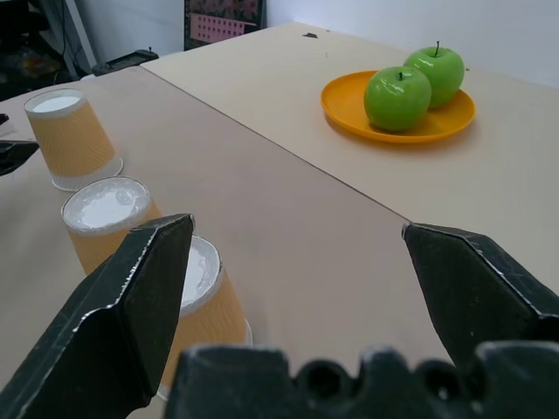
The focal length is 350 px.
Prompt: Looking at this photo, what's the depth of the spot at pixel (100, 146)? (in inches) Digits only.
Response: 14.7

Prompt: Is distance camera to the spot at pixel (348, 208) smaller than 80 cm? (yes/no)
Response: yes

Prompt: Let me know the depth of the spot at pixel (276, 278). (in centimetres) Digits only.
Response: 27.8

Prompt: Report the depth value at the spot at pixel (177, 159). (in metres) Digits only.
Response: 0.426

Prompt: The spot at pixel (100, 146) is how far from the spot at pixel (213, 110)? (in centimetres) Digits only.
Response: 20.2

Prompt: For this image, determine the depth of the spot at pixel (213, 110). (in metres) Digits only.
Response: 0.531

